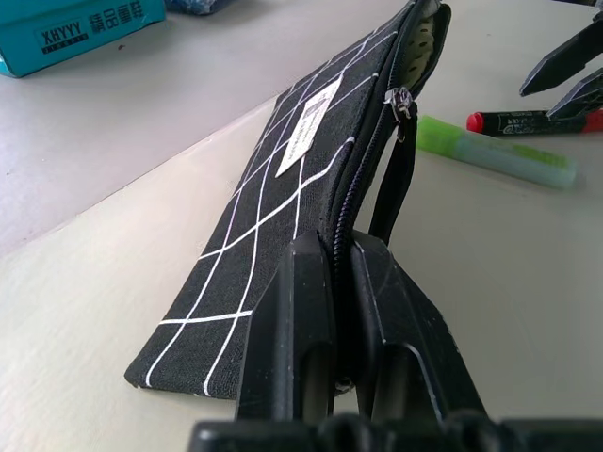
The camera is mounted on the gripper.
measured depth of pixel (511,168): 25.9 cm
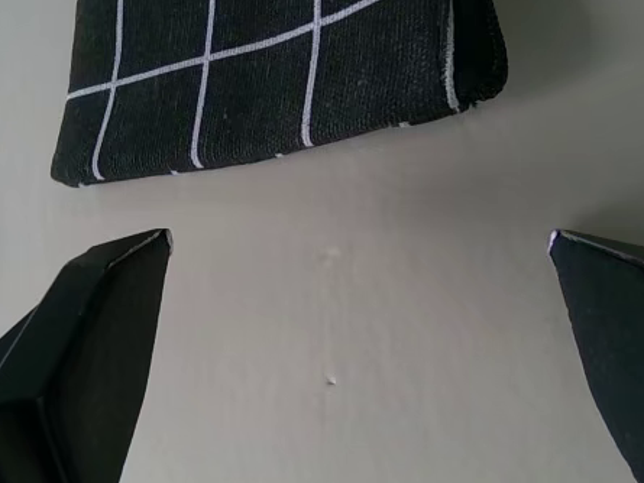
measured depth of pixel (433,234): 11.1 cm
